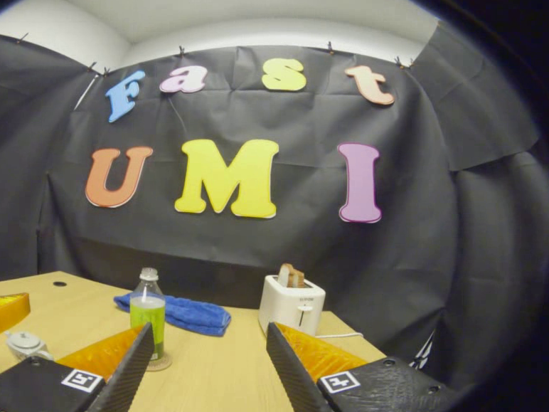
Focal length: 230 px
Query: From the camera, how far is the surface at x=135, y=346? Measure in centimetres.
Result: roughly 8.2 cm
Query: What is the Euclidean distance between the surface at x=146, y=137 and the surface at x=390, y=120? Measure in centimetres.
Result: roughly 103.7 cm
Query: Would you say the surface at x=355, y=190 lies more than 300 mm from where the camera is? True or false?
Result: true
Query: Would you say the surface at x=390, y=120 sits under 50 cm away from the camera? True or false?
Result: false
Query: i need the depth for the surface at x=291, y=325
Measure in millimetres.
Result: roughly 444 mm
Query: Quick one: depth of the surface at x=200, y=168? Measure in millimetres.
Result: roughly 765 mm
